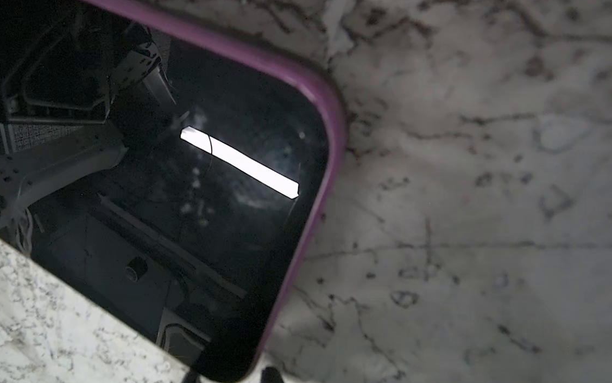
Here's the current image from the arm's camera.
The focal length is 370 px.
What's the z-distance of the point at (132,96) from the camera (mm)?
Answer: The camera is 73 mm from the point at (132,96).
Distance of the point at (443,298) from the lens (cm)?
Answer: Somewhere near 8.5 cm.
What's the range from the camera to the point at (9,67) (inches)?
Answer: About 3.0 in from the camera.
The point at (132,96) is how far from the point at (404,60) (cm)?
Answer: They're about 5.5 cm apart.
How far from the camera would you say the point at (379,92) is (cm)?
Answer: Somewhere near 7.2 cm.
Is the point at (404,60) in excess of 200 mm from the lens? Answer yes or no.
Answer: no
